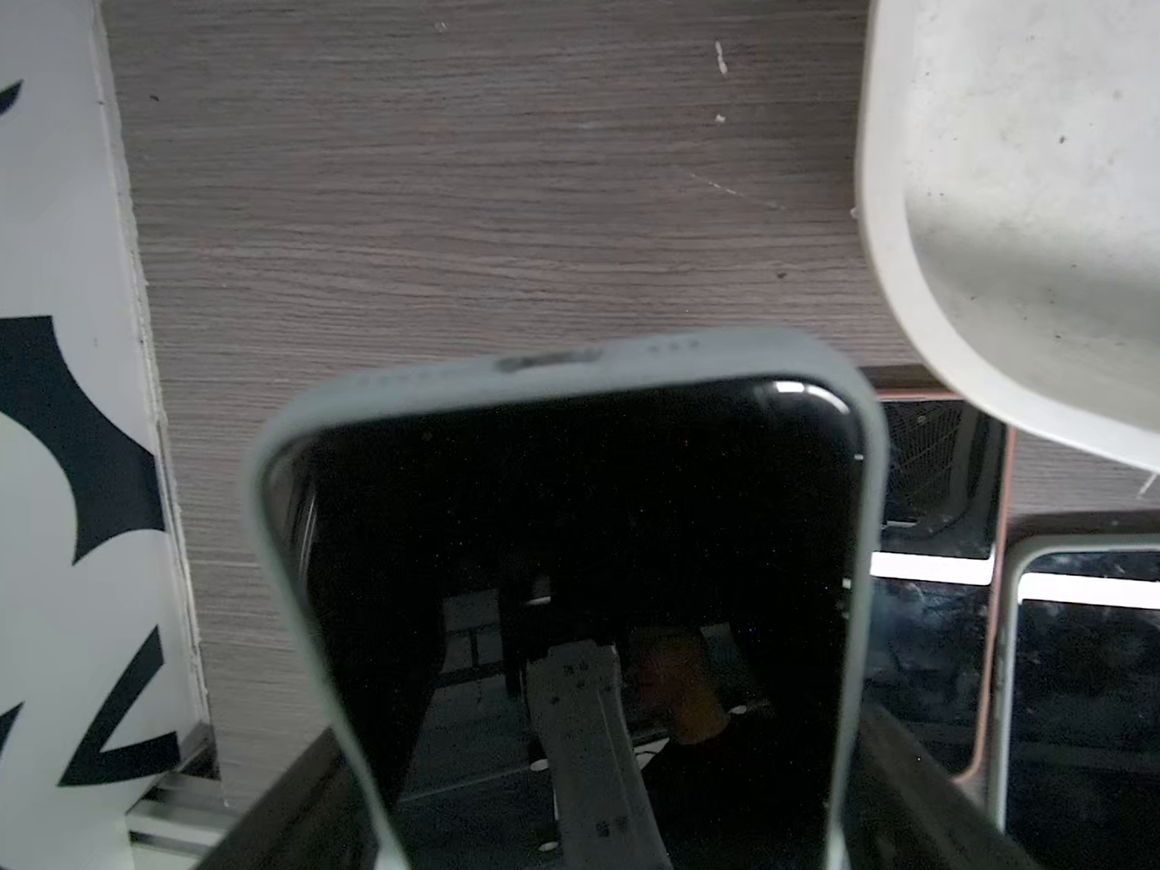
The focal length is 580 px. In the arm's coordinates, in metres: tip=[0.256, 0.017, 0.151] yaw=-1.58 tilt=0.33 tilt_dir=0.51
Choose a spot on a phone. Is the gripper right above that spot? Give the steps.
Phone: pixel (1126, 614)
Going straight down, the gripper lands at: (652, 491)
Offset right in the picture ≈ 0.168 m
Offset up in the picture ≈ -0.034 m
Picture right, in the arm's axes = (cos(yaw), sin(yaw)) = (cos(-1.58), sin(-1.58)) = (-0.009, -1.000)
Picture up, in the arm's axes = (-sin(yaw), cos(yaw)) = (1.000, -0.009)
Move = offset right × picture right + offset up × picture up = 0.168 × (-0.009, -1.000) + (-0.034) × (1.000, -0.009) = (-0.036, -0.168) m
Target = tip + move = (0.256, 0.017) + (-0.036, -0.168) = (0.220, -0.151) m
Length of the move = √((-0.036)² + (-0.168)²) = 0.172 m
Lined up (within 0.02 m)? 0.172 ≥ 0.02, so no
